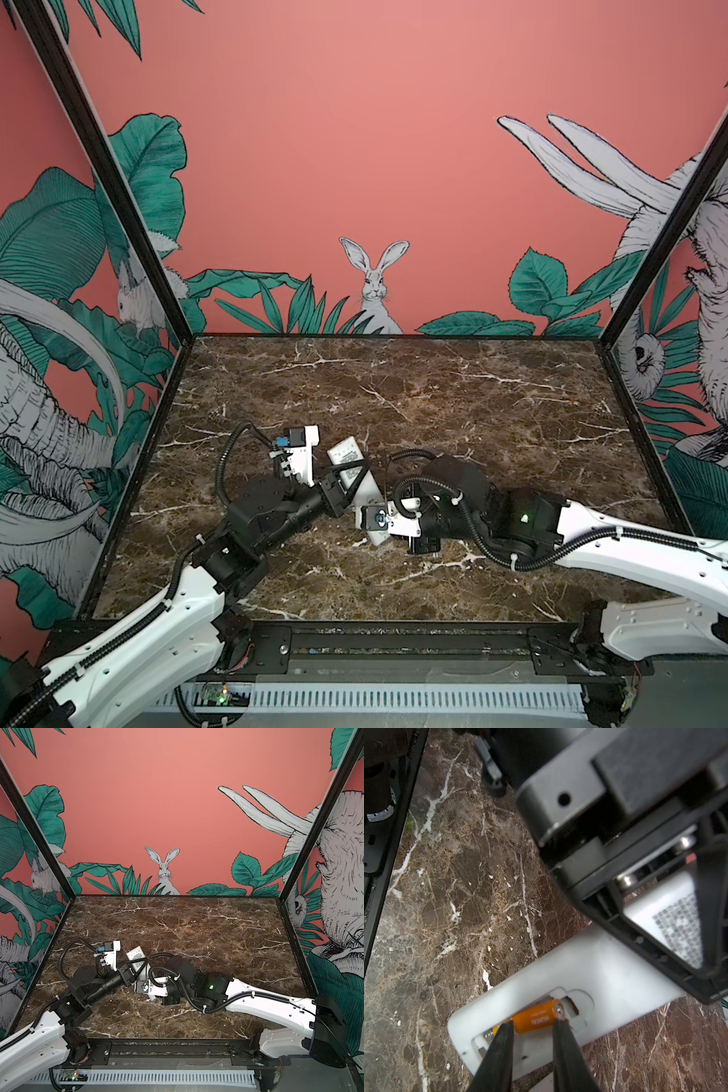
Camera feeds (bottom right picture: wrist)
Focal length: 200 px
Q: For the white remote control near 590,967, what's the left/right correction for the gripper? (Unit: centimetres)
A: right 2.9 centimetres
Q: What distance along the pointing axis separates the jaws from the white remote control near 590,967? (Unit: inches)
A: 0.6 inches
